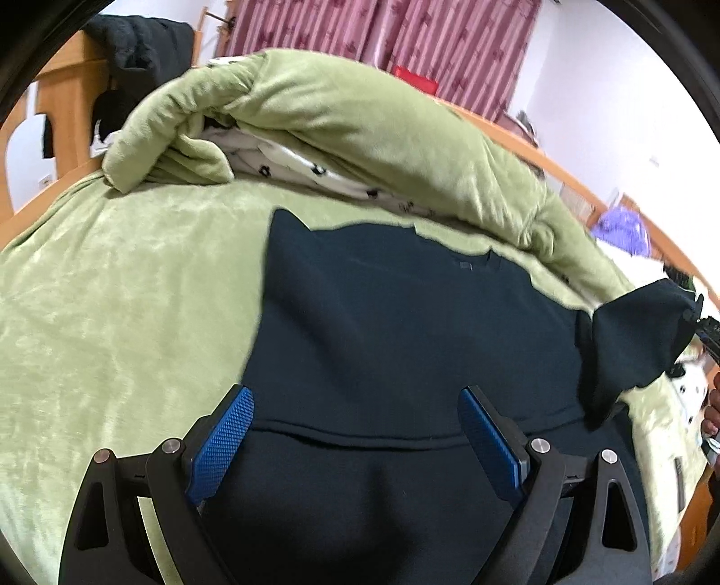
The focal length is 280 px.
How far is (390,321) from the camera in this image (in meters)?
0.256

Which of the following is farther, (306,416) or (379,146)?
(379,146)

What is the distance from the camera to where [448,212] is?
47.0 centimetres

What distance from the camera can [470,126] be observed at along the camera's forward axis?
0.463m

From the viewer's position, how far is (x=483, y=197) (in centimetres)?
44.4

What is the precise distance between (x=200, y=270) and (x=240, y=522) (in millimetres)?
241

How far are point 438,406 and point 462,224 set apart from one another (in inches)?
16.77

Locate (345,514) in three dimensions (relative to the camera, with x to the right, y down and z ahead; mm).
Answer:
(-6, 122, 136)

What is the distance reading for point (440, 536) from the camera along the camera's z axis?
0.444ft

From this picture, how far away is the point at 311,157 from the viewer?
0.400 m

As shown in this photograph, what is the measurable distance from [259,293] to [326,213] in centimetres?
20.7

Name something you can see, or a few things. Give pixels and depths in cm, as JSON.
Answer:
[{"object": "green-blanketed bed", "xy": [126, 288], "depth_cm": 21.4}]

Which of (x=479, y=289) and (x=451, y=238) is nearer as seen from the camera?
(x=479, y=289)

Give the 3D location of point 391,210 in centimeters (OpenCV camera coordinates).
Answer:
(6.5, -18.5, 47.2)

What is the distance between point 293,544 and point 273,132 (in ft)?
1.711

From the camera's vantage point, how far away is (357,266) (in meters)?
0.307

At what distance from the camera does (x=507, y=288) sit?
38.2 cm

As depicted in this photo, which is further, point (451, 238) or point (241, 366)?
point (451, 238)
